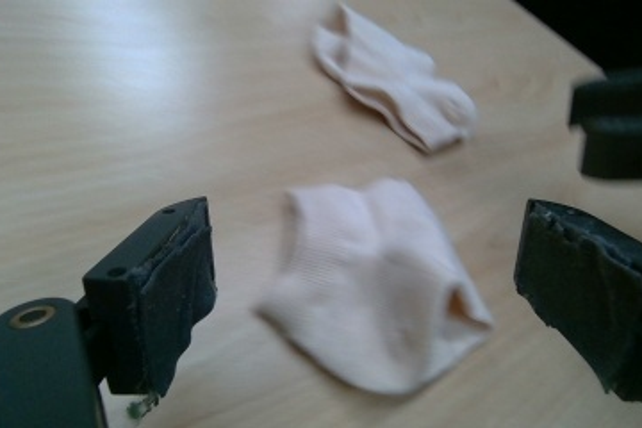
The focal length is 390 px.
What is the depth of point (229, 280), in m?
0.153
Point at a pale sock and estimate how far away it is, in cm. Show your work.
Pixel: (371, 300)
Edge pixels: (297, 189), (426, 382)
Span in the image = sqrt((426 - 297)**2 + (382 - 189)**2) = 232 px
Real span ~ 9.9 cm
Distance from the camera = focal length * real span / span in the image = 390 * 9.9 / 232 = 16.6 cm
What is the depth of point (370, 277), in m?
0.164
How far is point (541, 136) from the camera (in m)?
0.309
